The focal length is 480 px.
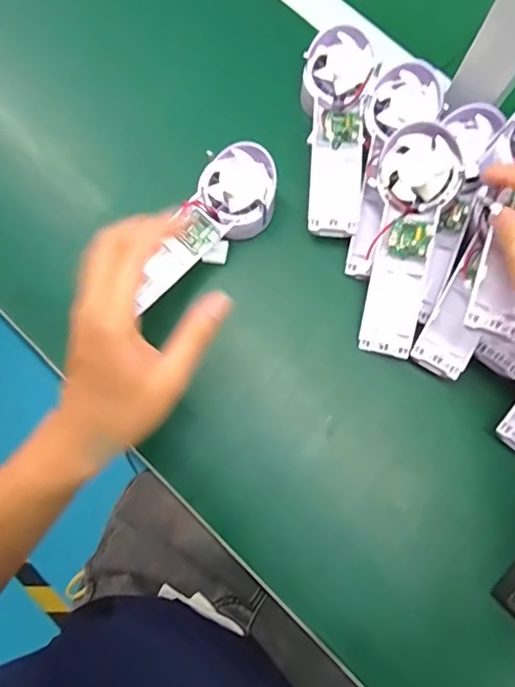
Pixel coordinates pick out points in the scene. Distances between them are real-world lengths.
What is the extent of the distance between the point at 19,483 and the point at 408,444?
0.293 meters

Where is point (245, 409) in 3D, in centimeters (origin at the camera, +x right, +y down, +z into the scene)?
(-1.1, 5.6, 41.1)

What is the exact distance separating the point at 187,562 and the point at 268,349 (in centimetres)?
25.3

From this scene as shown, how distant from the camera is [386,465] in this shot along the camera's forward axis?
40.4 cm

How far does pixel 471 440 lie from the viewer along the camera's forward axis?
396mm

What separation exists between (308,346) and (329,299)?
0.045 metres

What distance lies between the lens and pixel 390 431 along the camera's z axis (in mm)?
404

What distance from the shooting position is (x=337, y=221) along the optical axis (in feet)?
1.319

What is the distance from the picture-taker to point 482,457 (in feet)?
1.293

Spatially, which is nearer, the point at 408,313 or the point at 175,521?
the point at 408,313

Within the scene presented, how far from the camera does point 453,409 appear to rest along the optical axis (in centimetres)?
39.7

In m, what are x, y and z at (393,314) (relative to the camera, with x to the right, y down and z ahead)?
(0.112, -0.024, 0.397)

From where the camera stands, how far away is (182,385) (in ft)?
0.999

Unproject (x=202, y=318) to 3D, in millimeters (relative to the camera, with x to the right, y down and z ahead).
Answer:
(-34, -16, 303)

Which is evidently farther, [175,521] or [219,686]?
[175,521]

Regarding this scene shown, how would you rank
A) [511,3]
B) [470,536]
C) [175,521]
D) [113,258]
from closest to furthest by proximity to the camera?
[113,258]
[511,3]
[470,536]
[175,521]

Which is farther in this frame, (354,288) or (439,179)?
(354,288)

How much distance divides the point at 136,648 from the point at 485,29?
0.550 m

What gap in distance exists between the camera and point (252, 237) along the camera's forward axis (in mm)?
423

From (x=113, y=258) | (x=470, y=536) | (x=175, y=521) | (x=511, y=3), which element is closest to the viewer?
(x=113, y=258)

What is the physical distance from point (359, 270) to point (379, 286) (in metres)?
0.025

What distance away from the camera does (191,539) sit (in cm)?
51.7

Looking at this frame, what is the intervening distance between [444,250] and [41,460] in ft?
1.150
